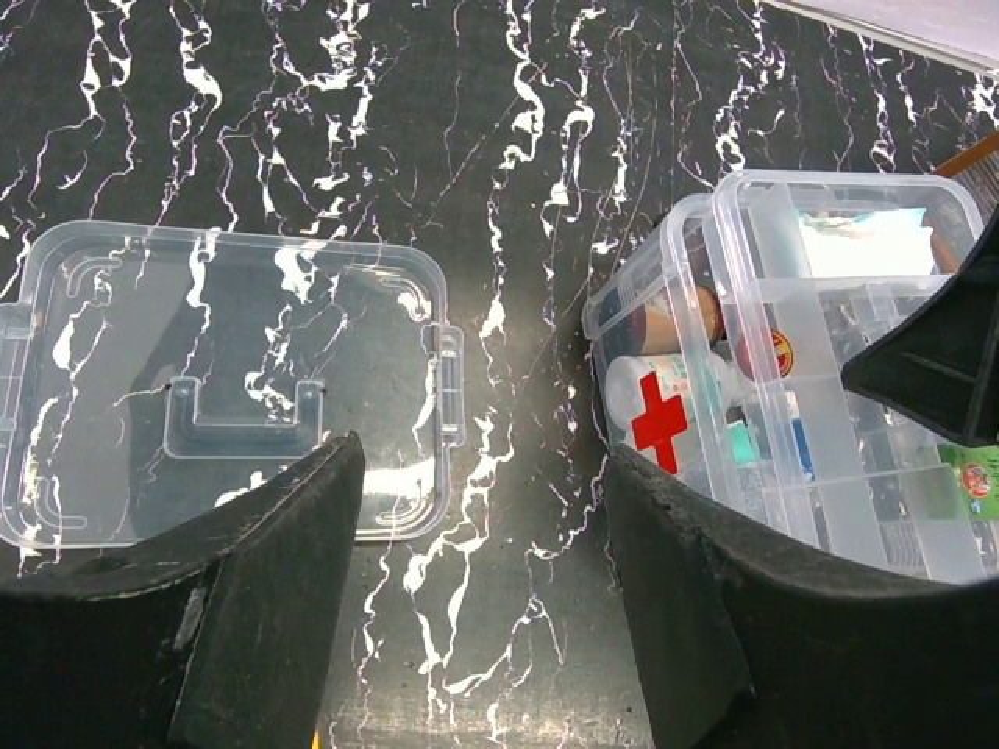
Measured along the approach axis, the fingertips are short of the red cross seen at column 664, row 420 by 112 mm.
The Euclidean distance from the gripper fingertips to the lid seen at column 178, row 362 is 255 mm.
Measured against the claw, the red cross seen at column 664, row 420 lies right.
